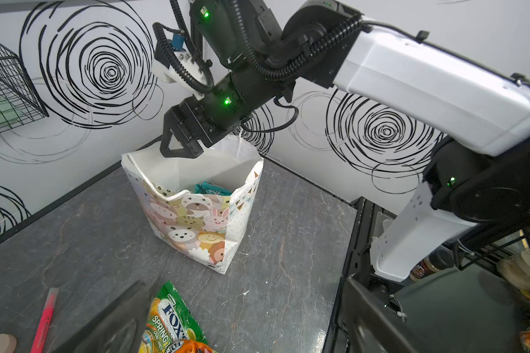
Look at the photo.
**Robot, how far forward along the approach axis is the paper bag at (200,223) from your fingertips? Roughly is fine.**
around 227 mm

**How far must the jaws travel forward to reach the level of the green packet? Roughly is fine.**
around 157 mm

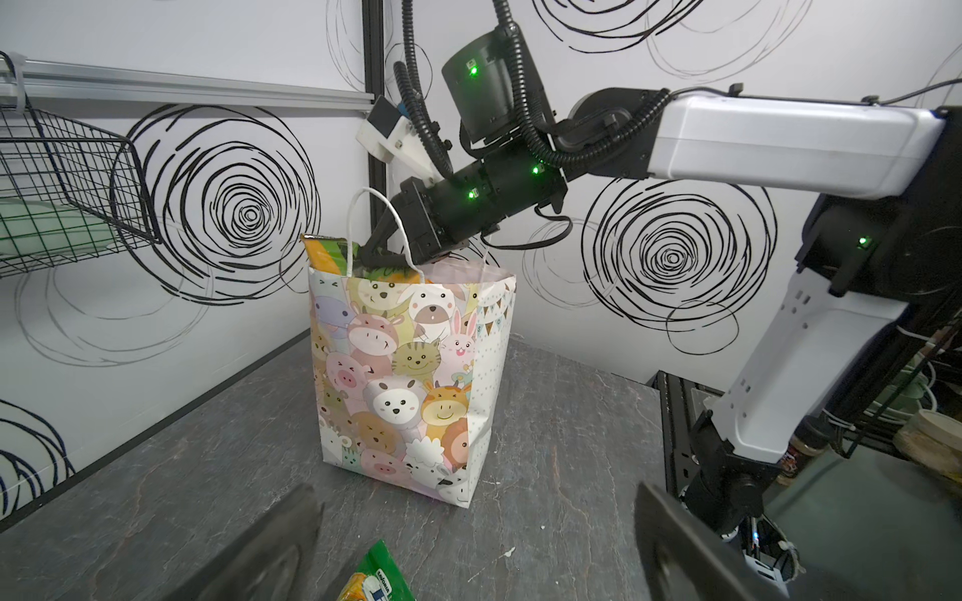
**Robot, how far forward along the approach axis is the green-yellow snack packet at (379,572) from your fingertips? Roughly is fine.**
around 128 mm

